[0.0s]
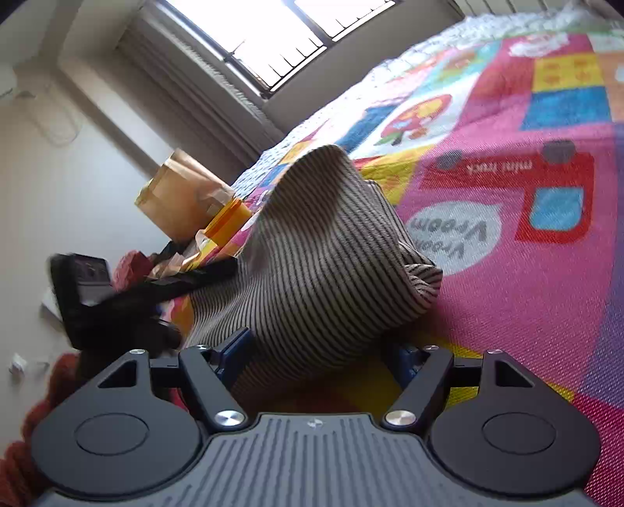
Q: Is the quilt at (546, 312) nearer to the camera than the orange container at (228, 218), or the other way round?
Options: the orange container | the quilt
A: the quilt
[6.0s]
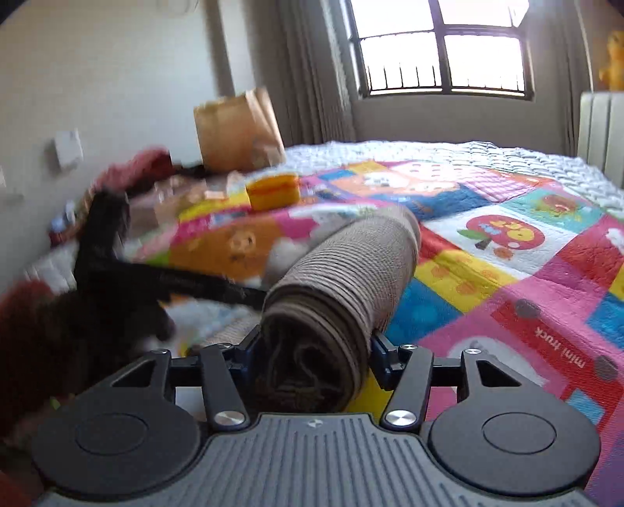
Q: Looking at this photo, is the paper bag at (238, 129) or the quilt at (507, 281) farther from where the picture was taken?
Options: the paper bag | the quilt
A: the paper bag
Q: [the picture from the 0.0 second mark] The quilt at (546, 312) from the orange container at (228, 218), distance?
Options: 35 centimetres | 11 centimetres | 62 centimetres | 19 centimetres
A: 62 centimetres
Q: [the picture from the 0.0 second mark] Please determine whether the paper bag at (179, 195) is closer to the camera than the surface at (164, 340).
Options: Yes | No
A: No
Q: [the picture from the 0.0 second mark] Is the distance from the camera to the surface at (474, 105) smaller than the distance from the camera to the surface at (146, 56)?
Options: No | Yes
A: Yes
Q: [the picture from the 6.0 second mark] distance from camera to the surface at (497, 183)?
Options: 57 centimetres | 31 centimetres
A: 57 centimetres
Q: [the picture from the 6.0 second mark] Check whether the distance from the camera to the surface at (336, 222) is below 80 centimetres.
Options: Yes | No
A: Yes
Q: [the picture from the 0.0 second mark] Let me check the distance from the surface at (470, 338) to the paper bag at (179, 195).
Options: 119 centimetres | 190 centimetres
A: 119 centimetres
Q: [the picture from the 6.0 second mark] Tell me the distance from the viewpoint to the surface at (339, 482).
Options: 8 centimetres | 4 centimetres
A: 4 centimetres
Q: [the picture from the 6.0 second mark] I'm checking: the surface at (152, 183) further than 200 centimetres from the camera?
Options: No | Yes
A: No
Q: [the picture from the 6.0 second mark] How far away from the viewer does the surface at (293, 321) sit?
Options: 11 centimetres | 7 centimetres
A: 11 centimetres
